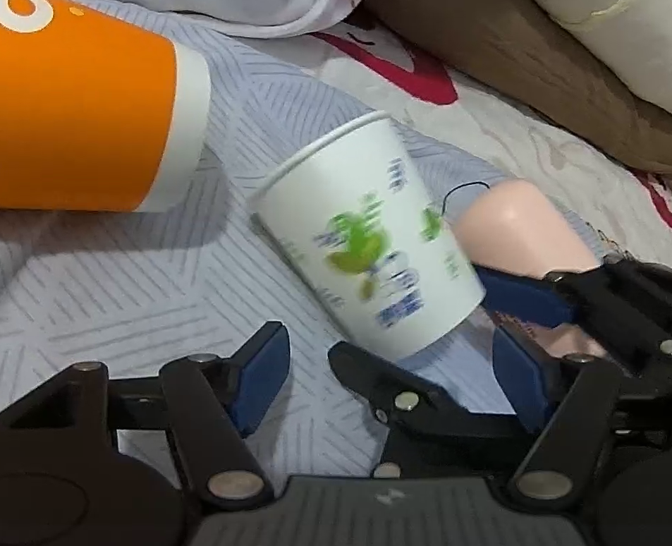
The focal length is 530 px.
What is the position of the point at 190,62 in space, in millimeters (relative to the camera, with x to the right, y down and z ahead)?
(-47, -64, 150)

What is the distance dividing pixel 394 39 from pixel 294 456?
38.7 cm

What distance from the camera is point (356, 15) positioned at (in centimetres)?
42.0

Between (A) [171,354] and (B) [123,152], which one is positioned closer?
(B) [123,152]

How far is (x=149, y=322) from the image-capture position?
0.551 ft

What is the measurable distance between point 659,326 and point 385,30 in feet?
1.23

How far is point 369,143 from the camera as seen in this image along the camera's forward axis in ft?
0.58

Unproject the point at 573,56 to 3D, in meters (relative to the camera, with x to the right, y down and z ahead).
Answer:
(0.246, -0.222, 0.474)

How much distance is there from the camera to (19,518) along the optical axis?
2.10 inches

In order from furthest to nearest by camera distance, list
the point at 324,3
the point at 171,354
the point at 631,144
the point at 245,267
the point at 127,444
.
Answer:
1. the point at 631,144
2. the point at 324,3
3. the point at 245,267
4. the point at 171,354
5. the point at 127,444

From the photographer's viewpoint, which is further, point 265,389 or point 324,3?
point 324,3

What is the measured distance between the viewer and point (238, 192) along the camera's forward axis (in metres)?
0.22

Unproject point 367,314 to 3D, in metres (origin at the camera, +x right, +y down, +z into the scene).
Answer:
(0.011, 0.015, 0.188)

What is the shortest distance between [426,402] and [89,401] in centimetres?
9.6

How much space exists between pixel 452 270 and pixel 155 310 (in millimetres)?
104

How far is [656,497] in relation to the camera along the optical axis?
5.4 centimetres

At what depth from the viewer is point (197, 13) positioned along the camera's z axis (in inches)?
10.81

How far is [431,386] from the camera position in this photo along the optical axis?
0.496 feet

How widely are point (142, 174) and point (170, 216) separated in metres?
0.05

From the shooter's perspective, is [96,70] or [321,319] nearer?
[96,70]

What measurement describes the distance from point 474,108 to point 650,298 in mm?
326

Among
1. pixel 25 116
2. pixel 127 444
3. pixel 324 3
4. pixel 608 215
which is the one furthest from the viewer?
pixel 608 215

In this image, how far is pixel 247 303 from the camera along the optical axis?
0.19 metres
